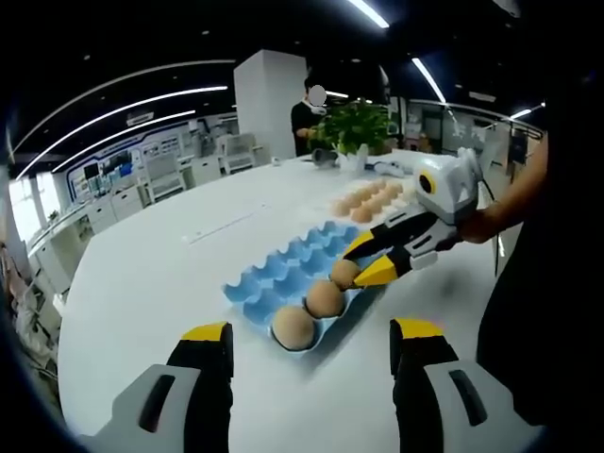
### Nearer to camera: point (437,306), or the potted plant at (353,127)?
Point (437,306)

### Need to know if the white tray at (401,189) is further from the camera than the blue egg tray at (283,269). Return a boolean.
True

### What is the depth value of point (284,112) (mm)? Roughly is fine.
Approximately 2911 millimetres

